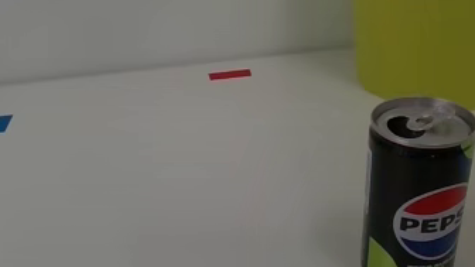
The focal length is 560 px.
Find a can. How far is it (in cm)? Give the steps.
Location: (417, 165)
Edge pixels: (366, 189), (464, 203)
Span in the image = sqrt((464 - 366)^2 + (203 - 189)^2) = 99 px
Real span ≈ 4.9 cm
Distance = focal length * real span / span in the image = 560 * 4.9 / 99 = 27.7 cm
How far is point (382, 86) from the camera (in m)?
0.532
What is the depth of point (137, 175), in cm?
46.2
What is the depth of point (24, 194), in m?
0.456
